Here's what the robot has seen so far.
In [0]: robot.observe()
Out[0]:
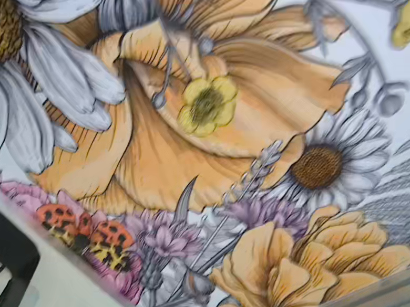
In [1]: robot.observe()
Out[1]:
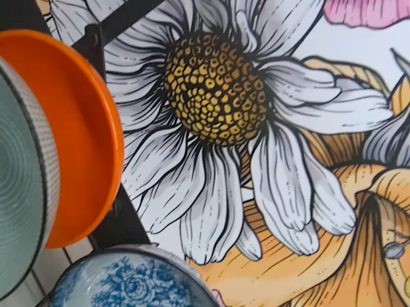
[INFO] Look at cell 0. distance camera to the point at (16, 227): 0.295 meters
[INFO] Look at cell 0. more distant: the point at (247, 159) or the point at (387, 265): the point at (387, 265)
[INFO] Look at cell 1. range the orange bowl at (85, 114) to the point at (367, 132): 0.238 meters
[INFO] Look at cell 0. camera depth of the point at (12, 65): 0.362 meters
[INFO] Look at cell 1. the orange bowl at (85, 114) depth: 0.188 meters
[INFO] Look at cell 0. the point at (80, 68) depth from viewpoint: 0.372 meters
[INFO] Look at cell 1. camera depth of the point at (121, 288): 0.242 meters
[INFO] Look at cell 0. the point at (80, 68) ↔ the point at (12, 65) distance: 0.074 meters
